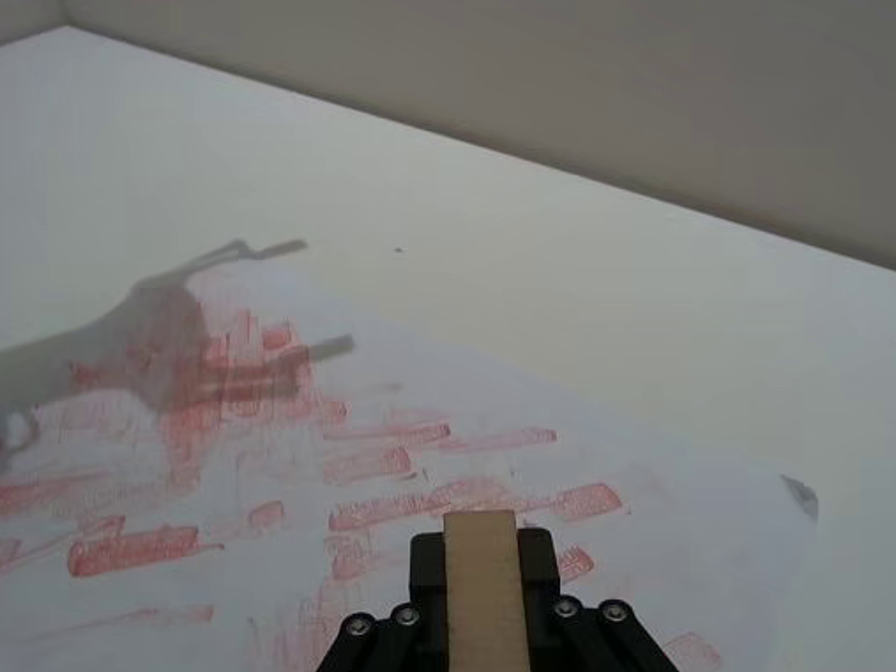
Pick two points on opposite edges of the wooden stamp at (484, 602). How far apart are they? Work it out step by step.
Actual size ≈ 1.6 cm
Edge pixels: (448, 604), (524, 600)
Size in pixels = sqrt((524 - 448)^2 + (604 - 600)^2) = 76 px
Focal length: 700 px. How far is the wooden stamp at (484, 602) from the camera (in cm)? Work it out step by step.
Distance = focal length * actual size / size in pixels = 700 * 1.6 / 76 = 14.7 cm
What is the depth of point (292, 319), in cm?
31.3
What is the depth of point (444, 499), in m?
0.238
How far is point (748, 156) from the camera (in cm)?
33.0
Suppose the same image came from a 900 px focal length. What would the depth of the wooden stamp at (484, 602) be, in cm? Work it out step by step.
Distance = focal length * actual size / size in pixels = 900 * 1.6 / 76 = 18.9 cm
